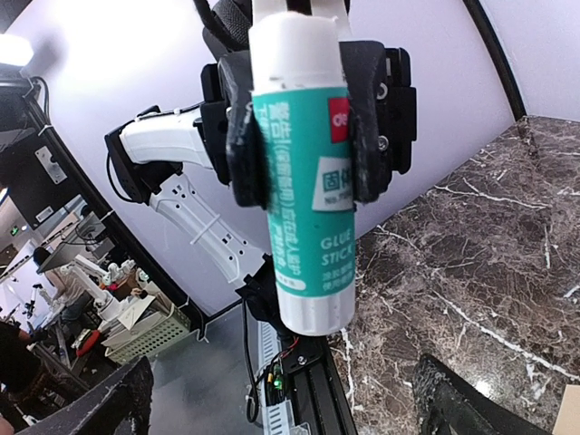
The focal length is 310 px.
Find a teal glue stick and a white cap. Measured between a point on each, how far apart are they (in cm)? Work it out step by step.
Teal glue stick: pixel (301, 94), depth ≈ 6.1 cm
White cap: pixel (294, 49), depth ≈ 5.9 cm
Gap across the image ≈ 1.0 cm
Depth gap = 6.1 - 5.9 = 0.2 cm
Straight-line distance = √(gap across the image² + depth gap²) = √(1.0² + 0.2²) = 1.0 cm
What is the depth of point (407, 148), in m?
0.141
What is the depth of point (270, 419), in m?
0.384
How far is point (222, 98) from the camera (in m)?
0.141
